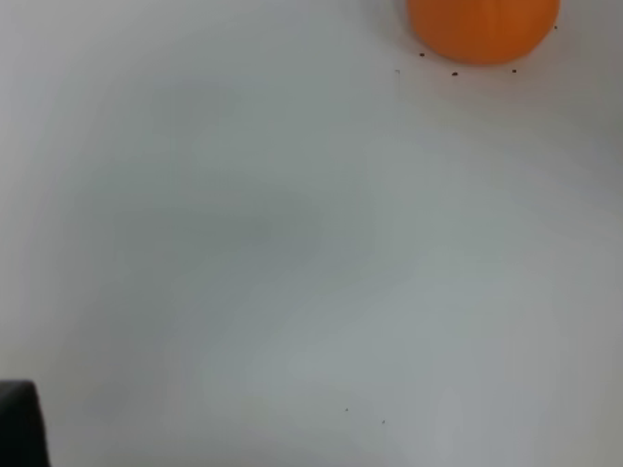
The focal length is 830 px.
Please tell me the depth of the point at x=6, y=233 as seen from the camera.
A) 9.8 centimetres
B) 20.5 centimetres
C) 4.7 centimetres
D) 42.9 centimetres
D)
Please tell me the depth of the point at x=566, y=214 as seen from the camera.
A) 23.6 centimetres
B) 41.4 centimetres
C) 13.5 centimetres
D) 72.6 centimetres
B)
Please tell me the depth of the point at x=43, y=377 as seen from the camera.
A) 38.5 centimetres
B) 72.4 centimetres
A)
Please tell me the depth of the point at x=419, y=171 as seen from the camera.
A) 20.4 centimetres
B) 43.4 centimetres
B)
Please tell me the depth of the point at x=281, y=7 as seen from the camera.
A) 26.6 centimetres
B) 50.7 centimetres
B)
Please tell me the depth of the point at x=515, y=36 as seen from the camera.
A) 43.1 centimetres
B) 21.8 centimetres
A)
